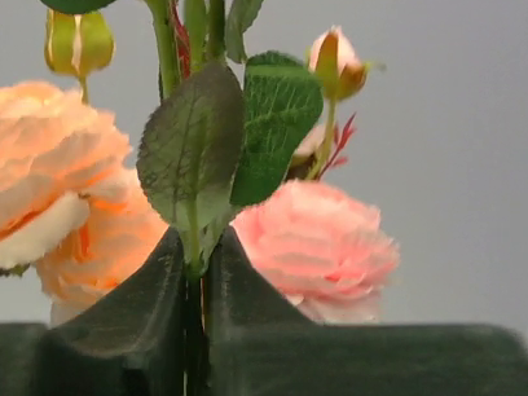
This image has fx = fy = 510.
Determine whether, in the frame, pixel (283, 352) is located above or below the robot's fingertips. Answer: Below.
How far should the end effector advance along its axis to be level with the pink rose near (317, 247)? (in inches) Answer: 0.8
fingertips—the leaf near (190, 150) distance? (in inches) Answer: 2.4
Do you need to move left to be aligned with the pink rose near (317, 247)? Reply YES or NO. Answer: NO.
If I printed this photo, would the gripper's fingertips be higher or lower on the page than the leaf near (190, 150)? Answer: Lower.
